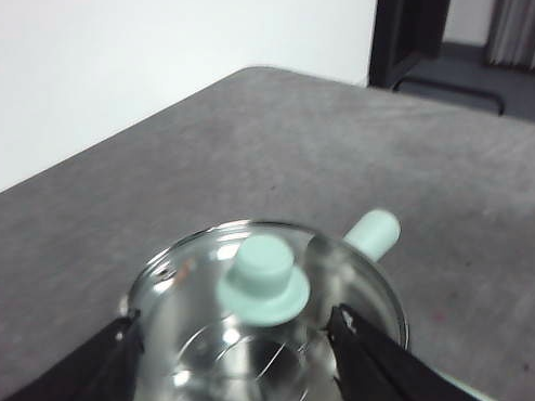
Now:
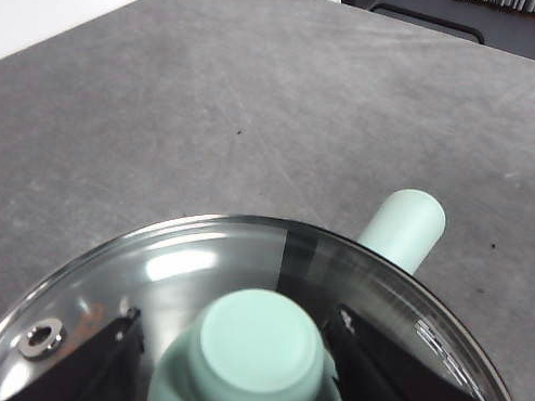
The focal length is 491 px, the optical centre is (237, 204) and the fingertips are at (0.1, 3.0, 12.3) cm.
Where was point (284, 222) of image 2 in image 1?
[291, 226]
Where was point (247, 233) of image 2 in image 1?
[269, 232]
